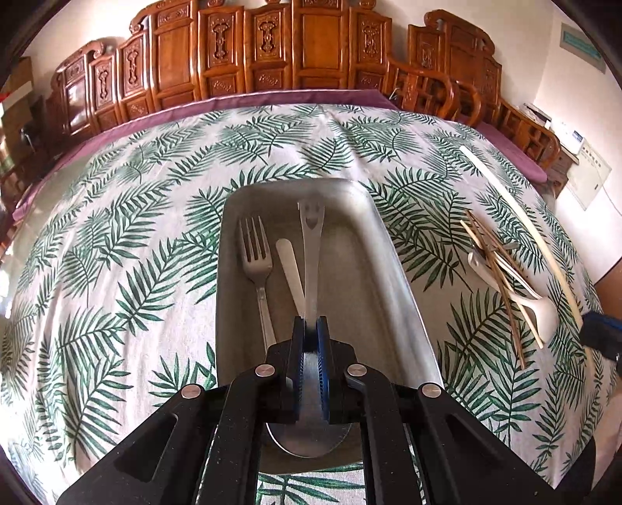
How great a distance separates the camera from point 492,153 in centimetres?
43.4

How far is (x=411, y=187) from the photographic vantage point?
296 millimetres

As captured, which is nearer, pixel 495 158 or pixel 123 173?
pixel 123 173

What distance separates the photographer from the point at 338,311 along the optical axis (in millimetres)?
190

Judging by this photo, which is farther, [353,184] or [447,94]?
[447,94]

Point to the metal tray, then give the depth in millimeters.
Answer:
[392,287], 168 millimeters

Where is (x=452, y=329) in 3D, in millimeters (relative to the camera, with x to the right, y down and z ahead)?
(128, 59, 184)

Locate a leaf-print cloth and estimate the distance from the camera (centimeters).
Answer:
[116,233], 23.1 centimeters

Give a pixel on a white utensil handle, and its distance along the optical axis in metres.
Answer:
(289,268), 0.204 metres

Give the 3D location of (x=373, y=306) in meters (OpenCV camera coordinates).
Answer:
(0.052, 0.035, 0.194)

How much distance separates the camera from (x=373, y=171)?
30.9cm

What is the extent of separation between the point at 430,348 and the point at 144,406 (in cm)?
21.5

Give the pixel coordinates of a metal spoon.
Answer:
(311, 248)

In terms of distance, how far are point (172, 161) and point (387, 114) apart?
1.518 ft

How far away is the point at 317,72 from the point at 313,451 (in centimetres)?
125.7

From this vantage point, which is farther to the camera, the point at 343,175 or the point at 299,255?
the point at 343,175

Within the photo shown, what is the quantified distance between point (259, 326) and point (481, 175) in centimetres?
45.5

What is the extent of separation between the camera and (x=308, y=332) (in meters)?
0.12

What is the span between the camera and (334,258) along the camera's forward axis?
0.22 m

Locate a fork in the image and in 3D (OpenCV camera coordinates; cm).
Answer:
(256, 264), at (-4.6, 0.0, 19.8)

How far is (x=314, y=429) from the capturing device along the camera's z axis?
0.10 meters

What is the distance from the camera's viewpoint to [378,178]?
0.30m
